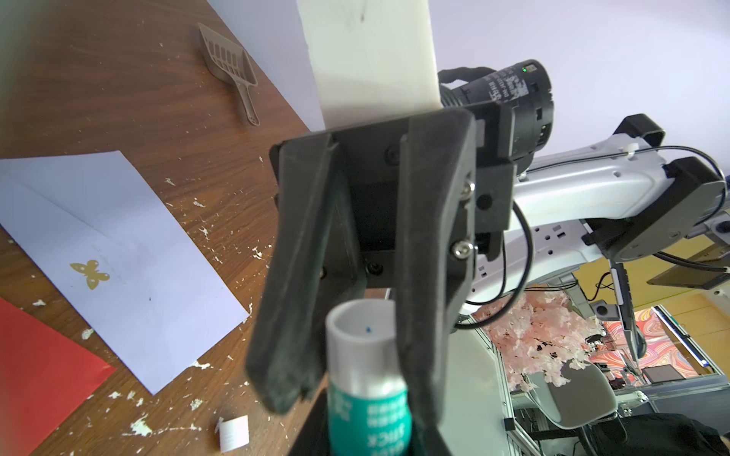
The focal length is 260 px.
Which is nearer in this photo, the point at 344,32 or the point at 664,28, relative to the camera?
the point at 344,32

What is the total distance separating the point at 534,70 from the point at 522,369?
1042 millimetres

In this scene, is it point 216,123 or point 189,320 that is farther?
point 216,123

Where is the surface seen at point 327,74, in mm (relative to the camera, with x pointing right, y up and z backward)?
(-15, 61, -97)

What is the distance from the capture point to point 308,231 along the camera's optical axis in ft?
0.226

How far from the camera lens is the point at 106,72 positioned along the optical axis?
308mm

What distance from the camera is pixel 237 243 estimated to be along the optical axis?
0.338m

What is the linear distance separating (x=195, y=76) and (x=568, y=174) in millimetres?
529

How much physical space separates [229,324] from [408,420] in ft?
0.920

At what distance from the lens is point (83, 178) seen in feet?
0.808

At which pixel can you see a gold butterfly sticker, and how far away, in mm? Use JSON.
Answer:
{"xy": [90, 273], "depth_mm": 220}

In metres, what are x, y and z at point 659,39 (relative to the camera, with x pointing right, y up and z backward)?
(0.507, 0.339, -0.446)

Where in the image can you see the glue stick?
[367, 379]

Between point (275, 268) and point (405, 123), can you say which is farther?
point (405, 123)

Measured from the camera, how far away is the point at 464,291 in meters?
0.091

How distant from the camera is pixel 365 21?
0.085 meters

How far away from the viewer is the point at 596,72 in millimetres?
484

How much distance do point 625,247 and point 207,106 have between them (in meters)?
0.585

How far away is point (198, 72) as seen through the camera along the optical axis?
16.51 inches
